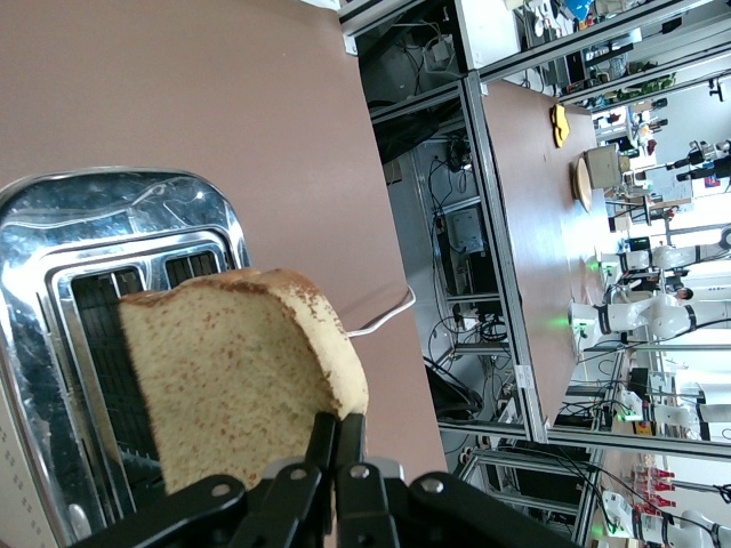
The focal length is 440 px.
the point at (444, 223) depth (centimetres):
249.2
measured depth of the bread near (230, 378) (centimetres):
17.8
closer: the toaster near (69, 228) or the point at (340, 169):
toaster near (69, 228)
the point at (386, 440)/the point at (244, 501) closer to camera:
point at (244, 501)
farther from camera (the point at (323, 391) vs the point at (559, 254)):
point at (559, 254)
the toaster near (69, 228) distance from the bread near (230, 378) (centimetres):
12.4
distance from camera to the point at (490, 105) (centimetres):
132.9
the point at (559, 254) to the point at (490, 105) dist (centimetres):
77.5
